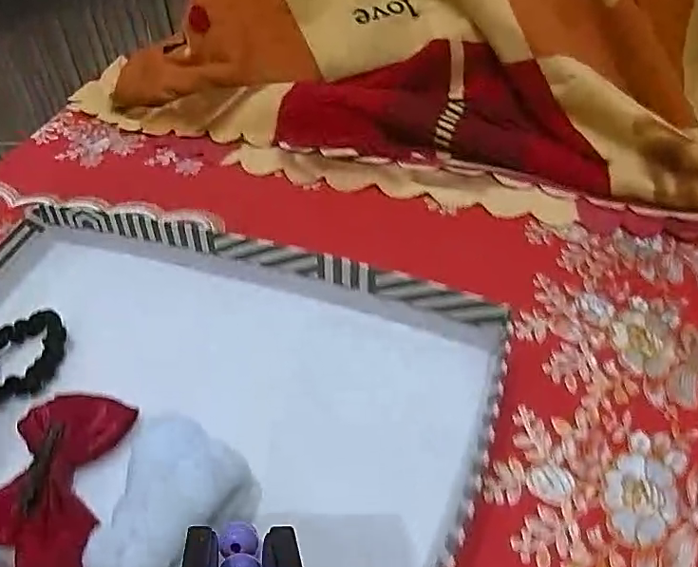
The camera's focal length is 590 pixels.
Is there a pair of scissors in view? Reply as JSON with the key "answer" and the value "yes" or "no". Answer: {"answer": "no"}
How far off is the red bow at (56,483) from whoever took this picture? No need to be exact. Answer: 25 centimetres
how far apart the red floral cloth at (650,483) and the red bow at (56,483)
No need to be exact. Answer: 31 centimetres
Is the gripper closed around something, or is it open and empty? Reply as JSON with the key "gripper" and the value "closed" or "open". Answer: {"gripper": "closed"}
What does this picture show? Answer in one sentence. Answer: A gripper holds purple beads over a shallow white tray with a striped rim, which contains a red bow, a black beaded loop and a fluffy white lump, all on a red floral cloth with a patchwork fabric behind.
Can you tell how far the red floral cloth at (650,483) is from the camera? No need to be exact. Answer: 27 centimetres
